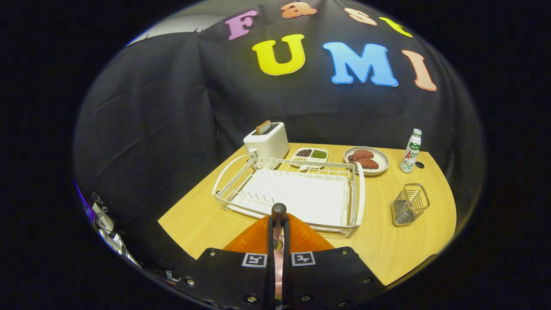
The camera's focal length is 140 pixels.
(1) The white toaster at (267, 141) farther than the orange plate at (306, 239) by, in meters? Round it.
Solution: around 0.41 meters
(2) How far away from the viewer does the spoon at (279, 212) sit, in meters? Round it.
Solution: around 0.11 meters
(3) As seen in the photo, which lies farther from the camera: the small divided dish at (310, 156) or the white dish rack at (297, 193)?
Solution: the small divided dish
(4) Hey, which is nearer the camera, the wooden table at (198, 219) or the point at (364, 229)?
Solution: the point at (364, 229)
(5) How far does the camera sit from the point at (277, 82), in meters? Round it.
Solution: around 0.62 meters
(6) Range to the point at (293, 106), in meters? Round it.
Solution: around 0.67 meters
